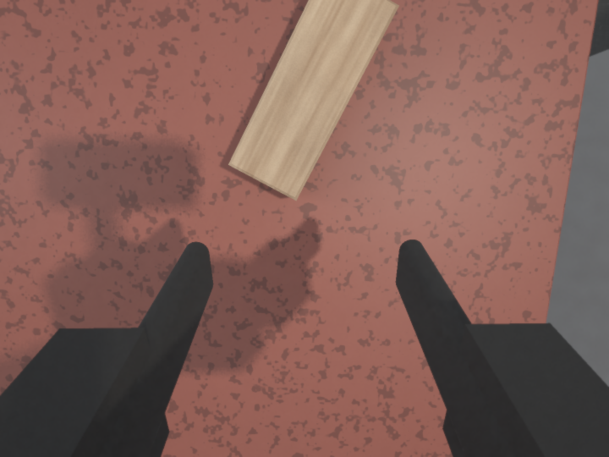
the spot at (238, 255) L/R of the gripper	left
the block alignment move from the tool axis (inches)	right by 0.1; up by 2.1
range to the spot at (340, 322) from gripper tips (inches)	4.7
shift to point the jaws at the spot at (123, 19) (inches)	left by 4.0; up by 3.4
the block axial distance ahead of gripper (inches)	3.3
